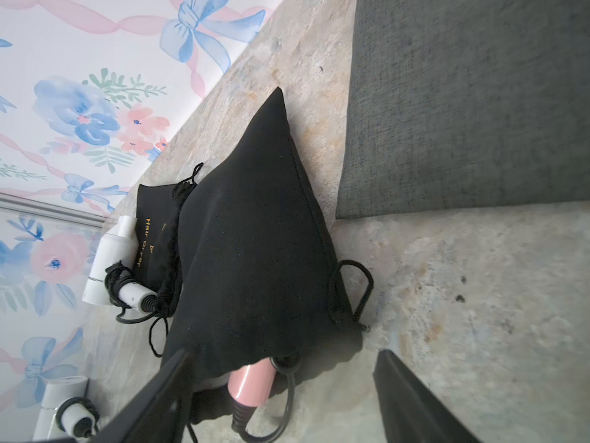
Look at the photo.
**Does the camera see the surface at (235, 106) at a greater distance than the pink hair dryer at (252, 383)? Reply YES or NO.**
YES

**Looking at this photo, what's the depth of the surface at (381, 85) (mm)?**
roughly 203 millimeters

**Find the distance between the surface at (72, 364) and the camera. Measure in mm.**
roughly 665 millimeters

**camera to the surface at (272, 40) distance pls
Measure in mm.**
roughly 380 millimeters

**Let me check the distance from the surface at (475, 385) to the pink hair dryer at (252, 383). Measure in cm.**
roughly 14.7 centimeters

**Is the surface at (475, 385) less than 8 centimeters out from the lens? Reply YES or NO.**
NO

